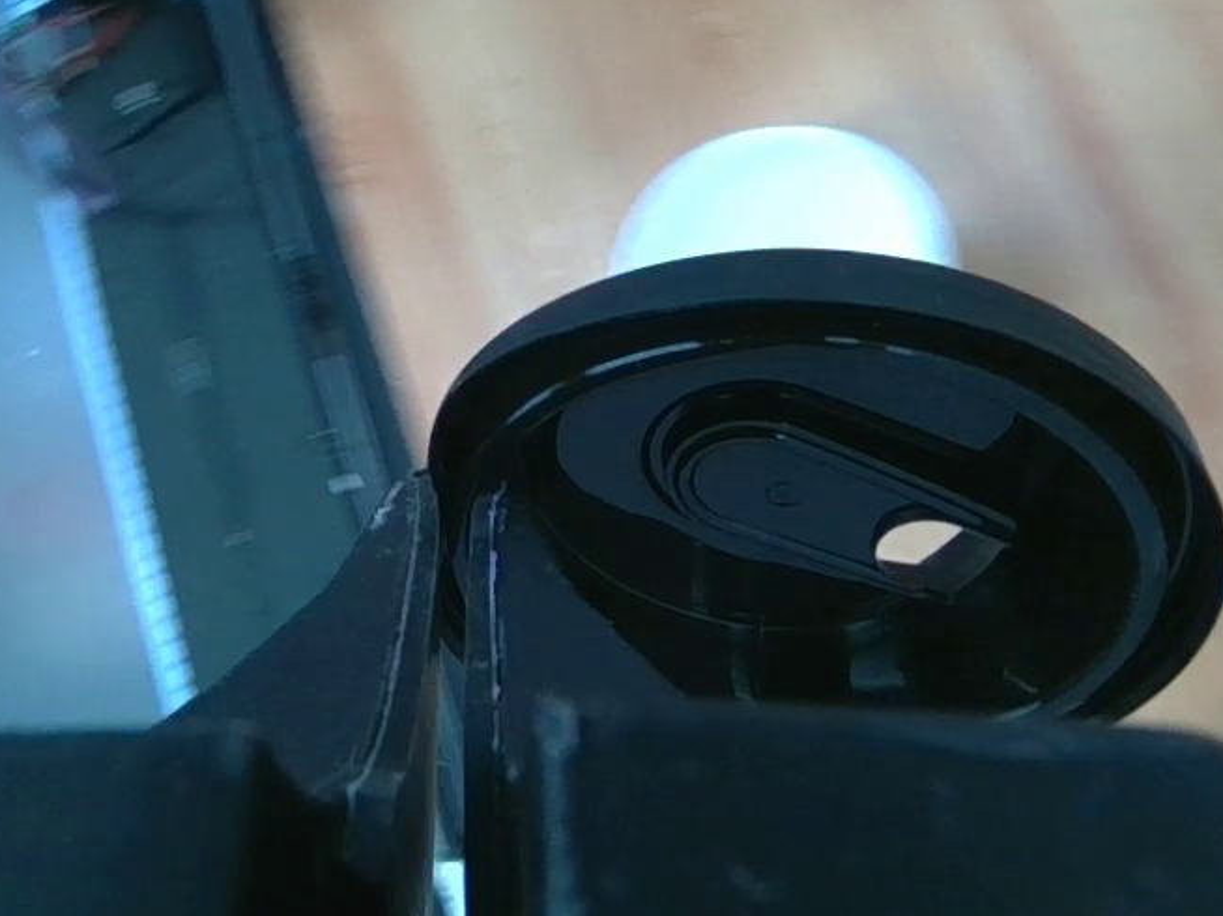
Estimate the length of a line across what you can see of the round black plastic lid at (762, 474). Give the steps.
Physical span ≈ 8.2 cm
Endpoints: (433, 455), (1217, 501)
Span in the image = √((1217 - 433)² + (501 - 455)²) = 785 px
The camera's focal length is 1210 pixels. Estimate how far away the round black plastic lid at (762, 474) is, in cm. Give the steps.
Depth = focal length × physical span / span in the image = 1210 × 8.2 / 785 = 12.6 cm
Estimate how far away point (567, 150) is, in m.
0.473
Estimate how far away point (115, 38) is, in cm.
60.0
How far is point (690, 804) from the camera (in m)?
0.033
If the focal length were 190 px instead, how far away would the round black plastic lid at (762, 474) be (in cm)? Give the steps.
Depth = focal length × physical span / span in the image = 190 × 8.2 / 785 = 2.0 cm
